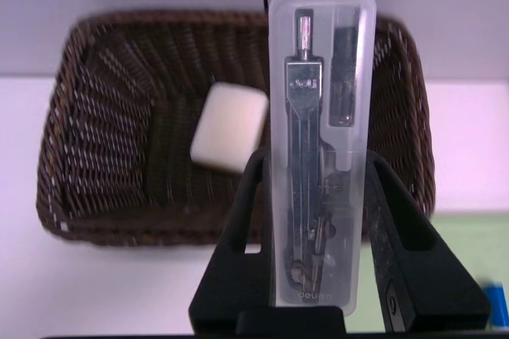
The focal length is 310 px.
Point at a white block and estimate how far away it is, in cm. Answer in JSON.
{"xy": [230, 125], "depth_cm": 30.8}
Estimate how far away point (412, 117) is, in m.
0.25
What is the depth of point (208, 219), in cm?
27.6
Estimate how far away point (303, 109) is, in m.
0.13
